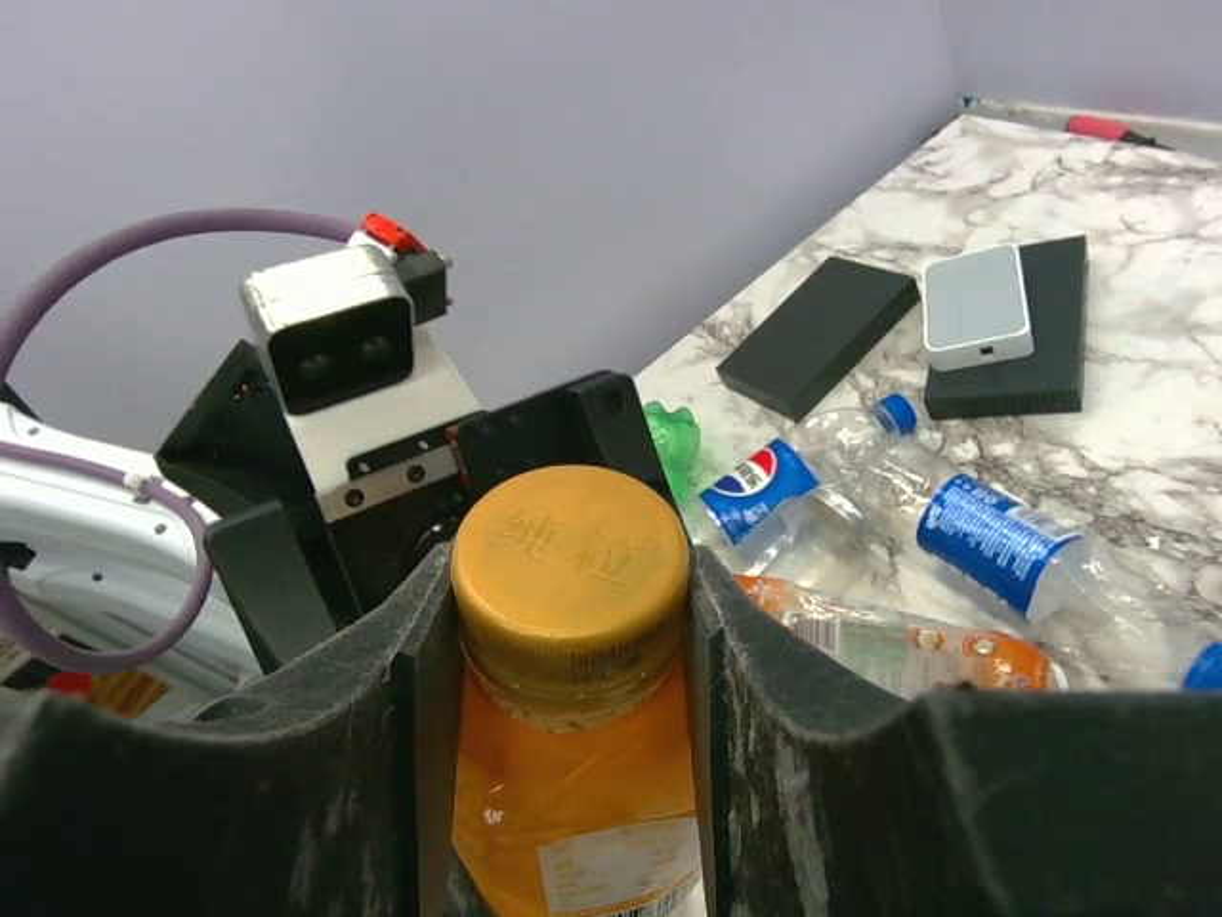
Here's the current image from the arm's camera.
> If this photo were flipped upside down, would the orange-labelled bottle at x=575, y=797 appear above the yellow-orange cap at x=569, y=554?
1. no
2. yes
2
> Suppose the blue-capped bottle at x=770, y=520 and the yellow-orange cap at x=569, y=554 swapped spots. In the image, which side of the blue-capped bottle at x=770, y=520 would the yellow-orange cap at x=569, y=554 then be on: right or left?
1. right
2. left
1
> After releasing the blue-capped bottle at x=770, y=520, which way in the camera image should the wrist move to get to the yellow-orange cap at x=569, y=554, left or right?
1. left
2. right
1
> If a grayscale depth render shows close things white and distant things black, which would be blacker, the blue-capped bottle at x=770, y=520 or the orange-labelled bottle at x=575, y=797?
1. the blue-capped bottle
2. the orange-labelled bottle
1
